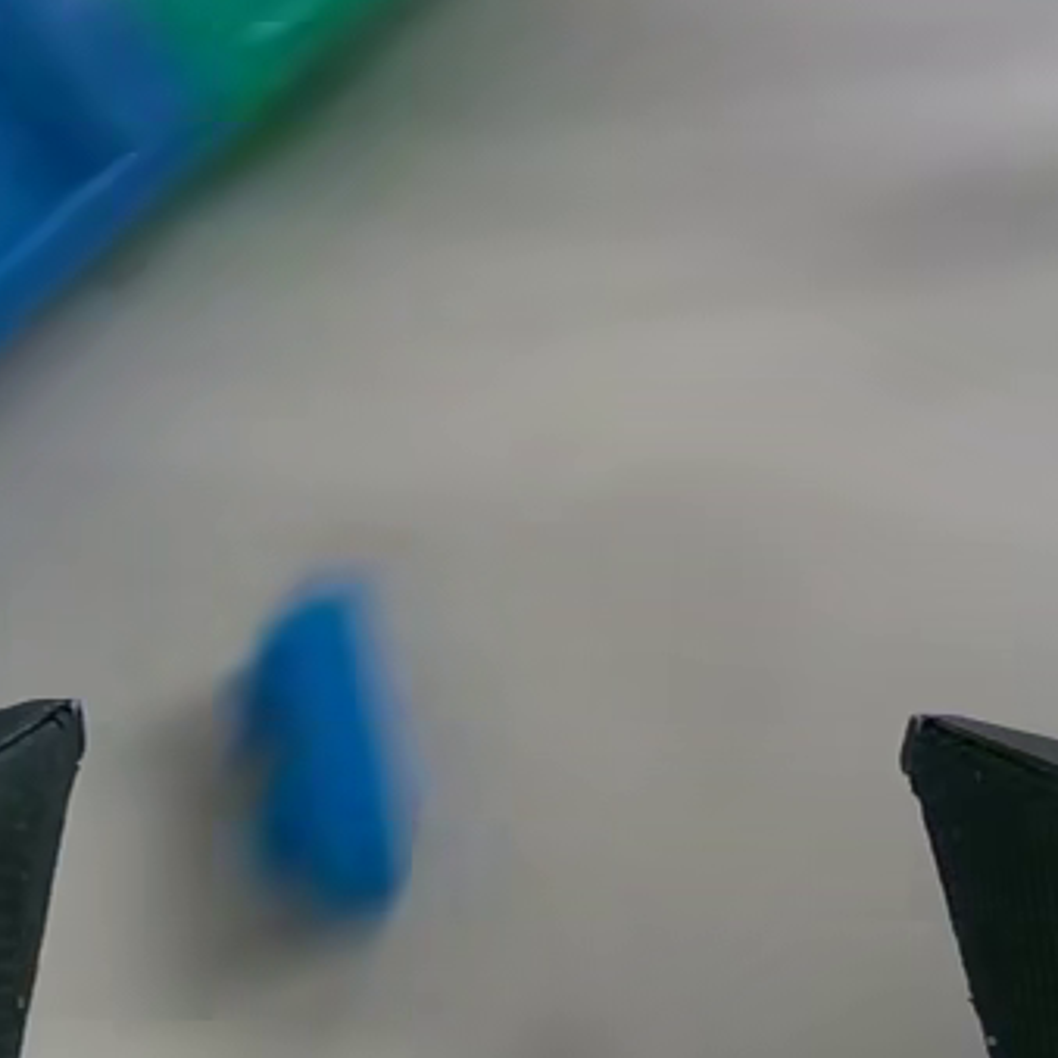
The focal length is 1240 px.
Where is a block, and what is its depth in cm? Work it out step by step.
Pixel: (323, 744)
Endpoints: (294, 601), (343, 919)
Apparent size = sqrt((343 - 294)^2 + (919 - 601)^2) = 322 px
True size: about 3.7 cm
Distance from the camera = focal length * true size / apparent size = 1240 * 3.7 / 322 = 14.2 cm
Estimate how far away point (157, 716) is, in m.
0.139
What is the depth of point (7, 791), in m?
0.083
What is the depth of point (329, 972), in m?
0.122
